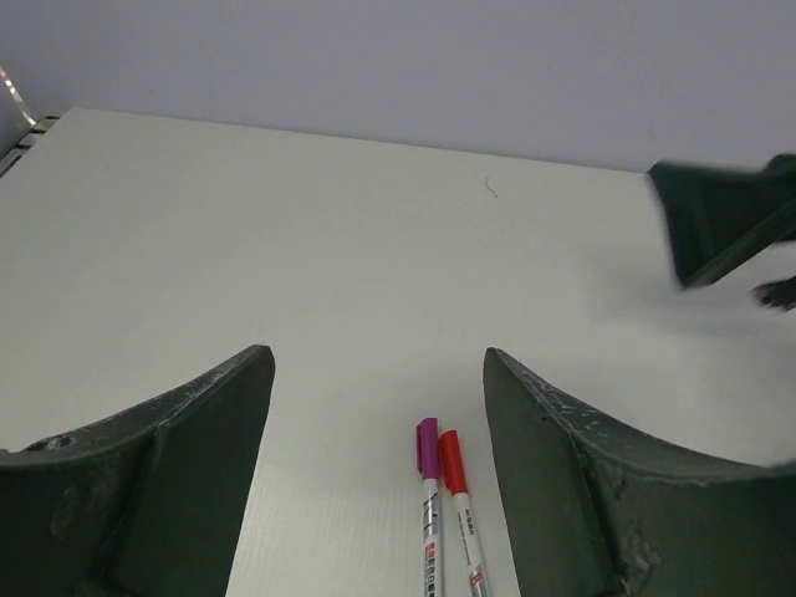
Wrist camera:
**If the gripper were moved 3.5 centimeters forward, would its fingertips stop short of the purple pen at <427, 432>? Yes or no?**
yes

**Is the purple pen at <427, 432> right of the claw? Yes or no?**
yes

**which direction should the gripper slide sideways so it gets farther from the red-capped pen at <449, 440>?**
left

